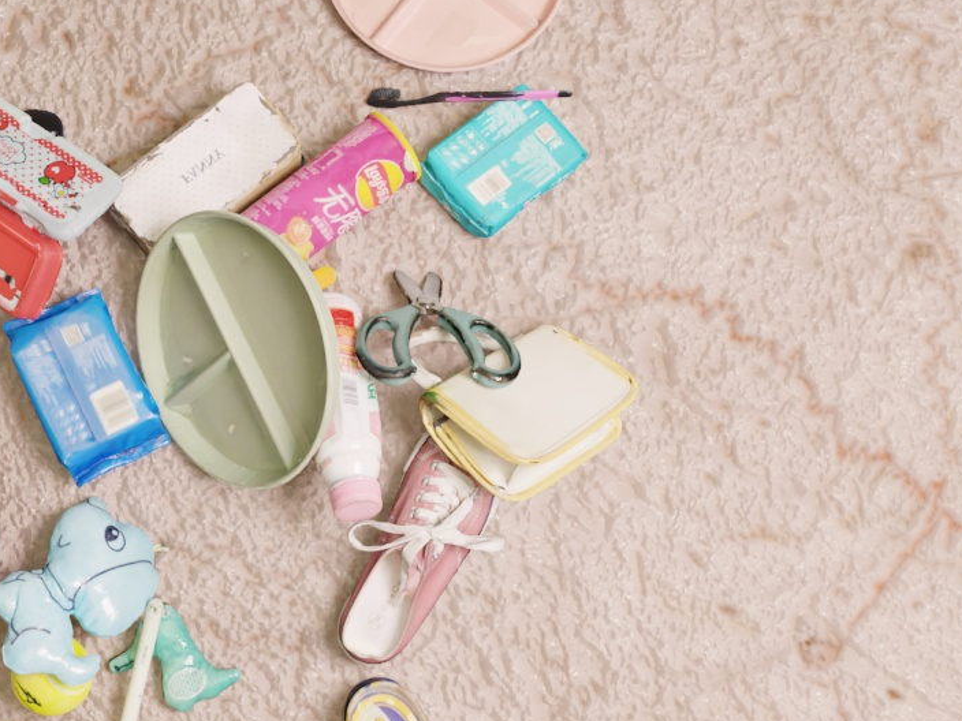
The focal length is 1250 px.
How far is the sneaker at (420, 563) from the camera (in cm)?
104.2
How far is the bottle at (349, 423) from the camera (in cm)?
103.4
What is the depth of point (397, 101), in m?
1.100
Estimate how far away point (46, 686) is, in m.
0.990
